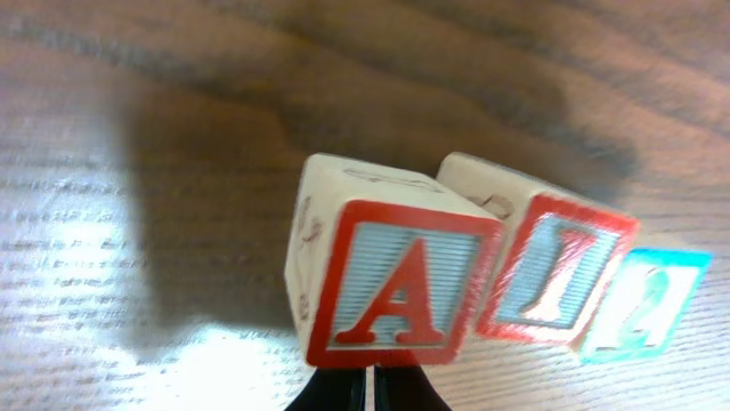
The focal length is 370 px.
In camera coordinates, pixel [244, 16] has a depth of 67 mm.
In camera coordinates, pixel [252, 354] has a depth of 91 mm.
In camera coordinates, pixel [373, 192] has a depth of 57 mm.
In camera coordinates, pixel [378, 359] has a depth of 61 mm.
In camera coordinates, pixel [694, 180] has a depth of 121 mm.
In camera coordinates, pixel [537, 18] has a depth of 84 mm.
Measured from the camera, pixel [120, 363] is 82 mm away.
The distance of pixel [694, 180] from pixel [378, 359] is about 126 mm.
